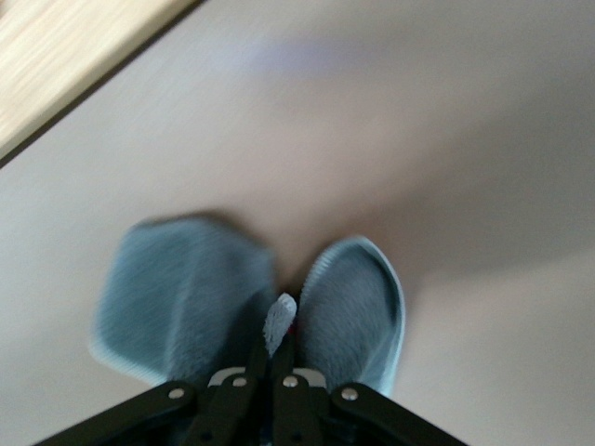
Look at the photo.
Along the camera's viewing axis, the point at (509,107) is 15.0 cm out.
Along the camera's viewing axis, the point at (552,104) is 14.9 cm out.
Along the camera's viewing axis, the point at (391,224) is 17.8 cm out.
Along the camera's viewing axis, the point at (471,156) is 16.0 cm out.
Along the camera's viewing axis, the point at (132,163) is 17.4 cm out.
